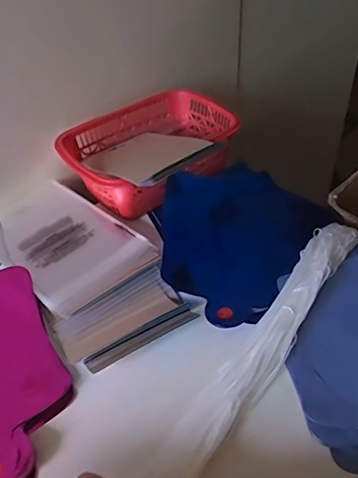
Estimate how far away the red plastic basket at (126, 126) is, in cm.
60.8
